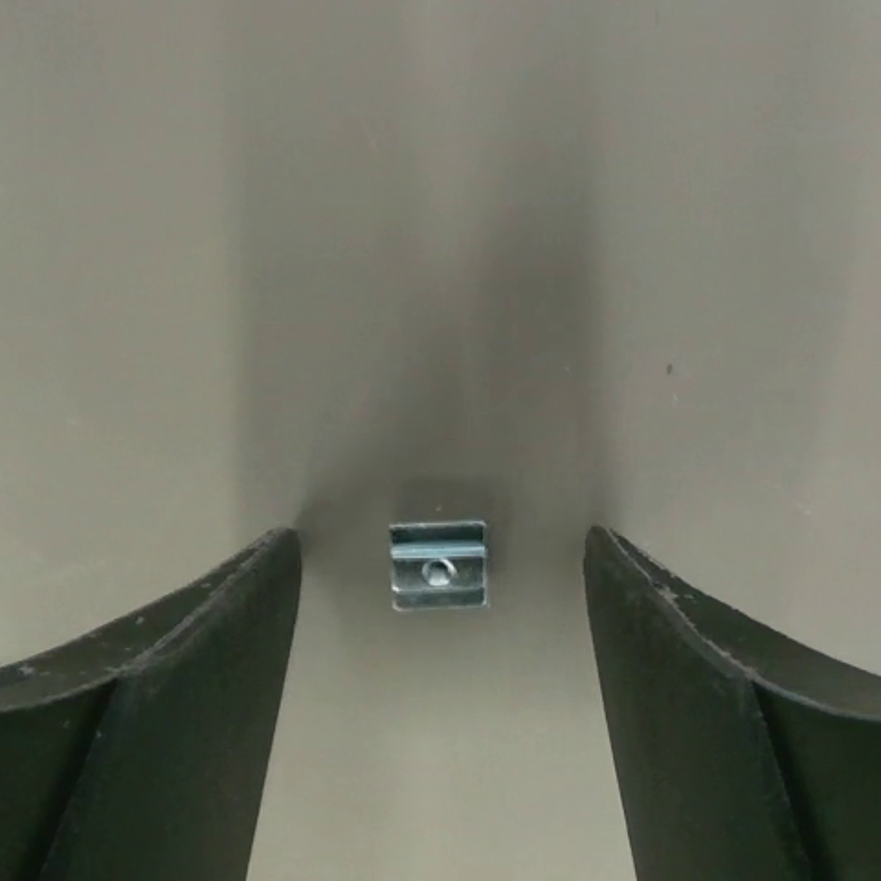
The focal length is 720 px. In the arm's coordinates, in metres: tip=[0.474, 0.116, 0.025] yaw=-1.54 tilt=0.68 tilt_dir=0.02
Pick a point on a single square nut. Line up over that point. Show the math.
Single square nut: at (437, 564)
Where the gripper would land: (440, 543)
Error right in the image ≈ -0.001 m
Error up in the image ≈ -0.004 m
Image right, in the arm's axes = (cos(yaw), sin(yaw)) = (cos(-1.54), sin(-1.54)) = (0.031, -1.000)
Image up, in the arm's axes = (-sin(yaw), cos(yaw)) = (1.000, 0.031)
Move = error right × image right + error up × image up = -0.001 × (0.031, -1.000) + (-0.004) × (1.000, 0.031) = (-0.004, 0.001) m
New position = tip + move = (0.474, 0.116) + (-0.004, 0.001) = (0.470, 0.117) m
Length of the move = √((-0.004)² + 0.001²) = 0.004 m
Already lined up (within 0.02 m)? 0.004 < 0.02, so yes
